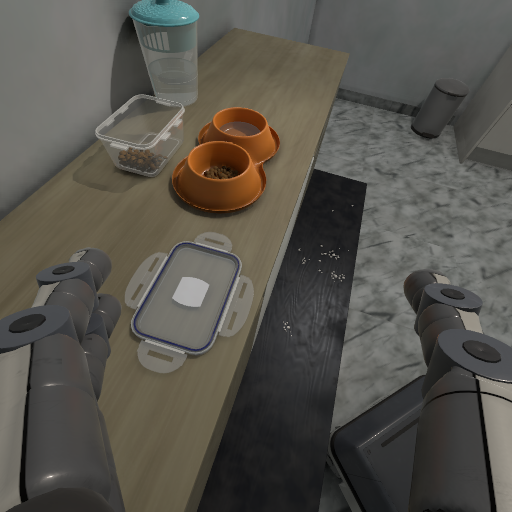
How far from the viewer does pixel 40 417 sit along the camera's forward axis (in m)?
0.044

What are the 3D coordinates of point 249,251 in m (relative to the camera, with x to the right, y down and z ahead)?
(-0.009, -0.006, 0.390)

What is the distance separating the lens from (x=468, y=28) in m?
1.970

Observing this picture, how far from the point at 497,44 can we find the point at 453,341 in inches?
117.53

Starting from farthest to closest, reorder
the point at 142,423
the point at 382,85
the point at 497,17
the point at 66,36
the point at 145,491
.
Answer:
the point at 382,85, the point at 497,17, the point at 66,36, the point at 142,423, the point at 145,491

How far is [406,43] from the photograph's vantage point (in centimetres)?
213.9

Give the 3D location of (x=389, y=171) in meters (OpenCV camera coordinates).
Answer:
(0.976, -0.618, 2.008)

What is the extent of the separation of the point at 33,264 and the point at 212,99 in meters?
0.491

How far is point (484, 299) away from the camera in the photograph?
1446 mm

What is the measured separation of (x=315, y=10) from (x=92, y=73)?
96.77 inches

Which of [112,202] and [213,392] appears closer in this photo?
[213,392]

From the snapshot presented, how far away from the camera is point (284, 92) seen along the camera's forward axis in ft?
2.194

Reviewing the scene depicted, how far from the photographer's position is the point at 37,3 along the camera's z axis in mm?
361

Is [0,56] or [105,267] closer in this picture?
[105,267]

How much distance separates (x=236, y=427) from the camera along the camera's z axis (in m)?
0.635

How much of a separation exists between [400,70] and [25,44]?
9.004 ft

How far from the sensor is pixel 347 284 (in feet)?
2.887

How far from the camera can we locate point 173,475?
24.5 centimetres

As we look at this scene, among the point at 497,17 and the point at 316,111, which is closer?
the point at 316,111

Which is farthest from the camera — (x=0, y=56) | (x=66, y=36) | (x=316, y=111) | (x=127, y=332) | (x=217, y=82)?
(x=217, y=82)

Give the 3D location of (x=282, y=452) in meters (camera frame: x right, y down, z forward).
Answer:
(0.059, 0.441, 0.616)

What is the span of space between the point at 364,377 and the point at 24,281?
1.222 meters

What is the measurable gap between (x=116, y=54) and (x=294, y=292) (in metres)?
0.702
